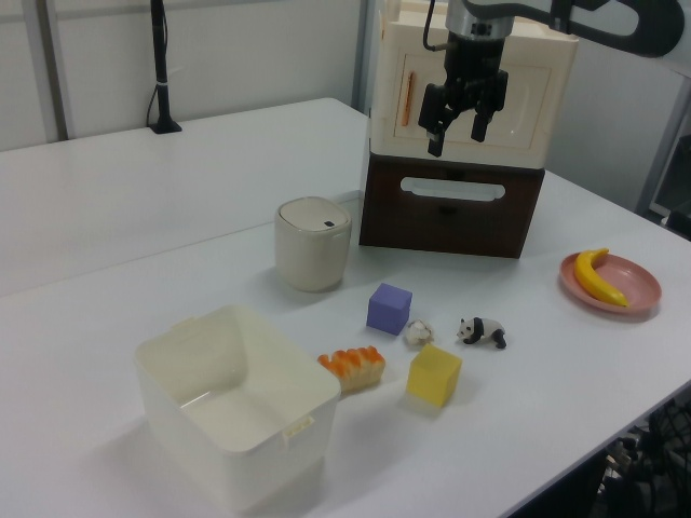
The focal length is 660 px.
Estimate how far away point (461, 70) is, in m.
0.88
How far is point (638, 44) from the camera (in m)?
0.62
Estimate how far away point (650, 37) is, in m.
0.61
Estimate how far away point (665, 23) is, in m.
0.60
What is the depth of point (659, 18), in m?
0.60
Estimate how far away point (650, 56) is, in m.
0.63
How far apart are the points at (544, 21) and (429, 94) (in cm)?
23.8
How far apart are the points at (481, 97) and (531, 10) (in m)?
0.25
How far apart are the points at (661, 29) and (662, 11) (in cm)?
1.6
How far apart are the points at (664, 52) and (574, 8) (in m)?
0.09
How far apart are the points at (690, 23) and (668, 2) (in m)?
0.03
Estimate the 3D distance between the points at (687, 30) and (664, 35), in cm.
2.0
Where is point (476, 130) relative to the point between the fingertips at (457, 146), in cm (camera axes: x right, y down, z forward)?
3.2, -2.8, 1.8
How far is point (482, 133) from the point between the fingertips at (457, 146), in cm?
4.6
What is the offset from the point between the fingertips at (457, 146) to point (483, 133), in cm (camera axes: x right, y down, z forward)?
4.0, -2.1, 1.0
